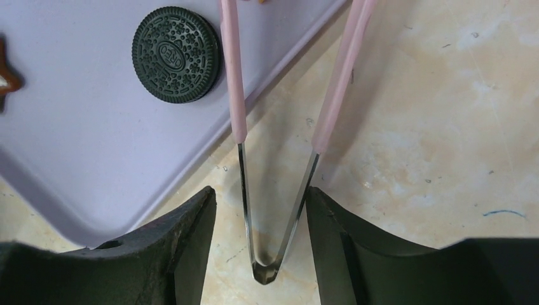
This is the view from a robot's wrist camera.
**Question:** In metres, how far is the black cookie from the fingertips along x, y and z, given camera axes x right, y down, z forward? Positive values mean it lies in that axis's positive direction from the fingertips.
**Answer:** [-0.042, -0.070, -0.013]

